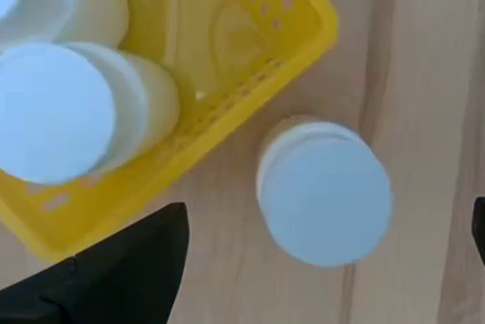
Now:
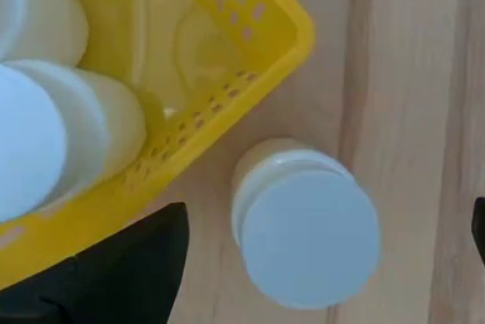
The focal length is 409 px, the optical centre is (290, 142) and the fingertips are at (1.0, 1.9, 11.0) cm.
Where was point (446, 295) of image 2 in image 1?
[460, 272]
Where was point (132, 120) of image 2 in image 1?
[168, 99]
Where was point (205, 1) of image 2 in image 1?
out of view
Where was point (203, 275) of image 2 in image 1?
[229, 236]
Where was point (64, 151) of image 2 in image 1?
[112, 126]
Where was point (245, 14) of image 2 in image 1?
[275, 2]
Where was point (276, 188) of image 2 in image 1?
[297, 156]
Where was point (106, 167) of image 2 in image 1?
[145, 141]
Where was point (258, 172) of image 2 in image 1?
[282, 144]
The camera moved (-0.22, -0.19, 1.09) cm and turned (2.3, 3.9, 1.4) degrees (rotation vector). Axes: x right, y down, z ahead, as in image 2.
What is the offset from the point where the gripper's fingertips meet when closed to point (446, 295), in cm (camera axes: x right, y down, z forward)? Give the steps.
Match in image 1: (460, 272)
Lens distortion: small
With the camera's turn undone = (460, 272) rotated by (-2.3, -3.9, -1.4) degrees = (433, 283)
Disparity in x = 433 - 446 = -13 px
Pixels from centre = 433 - 290 = 143 px
Depth = (focal length * move right - pixels from centre * move ahead) / disparity = (409 * (-0.22) - 143 * 1.09) / (-13) = (-89.98 - 155.87) / (-13) = -245.85 / (-13) = 18.9 cm
Right of the camera ~ 7.3 cm
Down from the camera ~ 7.2 cm
Offset = (right, down, depth) - fingertips = (7.3, 7.2, 18.9) - (1.0, 1.9, 11.0) = (6.3, 5.3, 7.9) cm
Between the fingers? no
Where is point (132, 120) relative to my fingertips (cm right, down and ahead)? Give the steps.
Match in image 1: (168, 99)
Lens distortion: small
With the camera's turn undone = (168, 99) rotated by (-2.3, -3.9, -1.4) degrees = (137, 118)
Disparity in x = 137 - 132 = 5 px, too small to triangulate
Depth ~ 14.4 cm
Right of the camera = (x - centre x) * depth / focal length = (132 - 290) * 14.4 / 409 = -5.6 cm
Down from the camera = (y - centre y) * depth / focal length = (120 - 142) * 14.4 / 409 = -0.8 cm
Offset = (right, down, depth) - fingertips = (-5.6, -0.8, 14.4) - (1.0, 1.9, 11.0) = (-6.6, -2.7, 3.4) cm
Between the fingers? no
